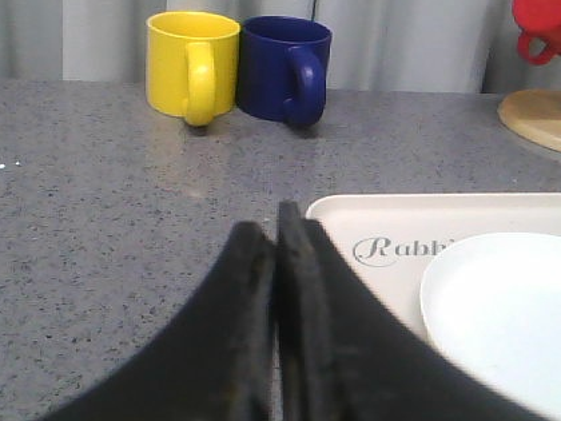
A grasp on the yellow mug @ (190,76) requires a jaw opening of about 82 millimeters.
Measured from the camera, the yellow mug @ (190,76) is 560 millimeters away.
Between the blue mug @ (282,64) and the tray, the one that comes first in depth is the tray.
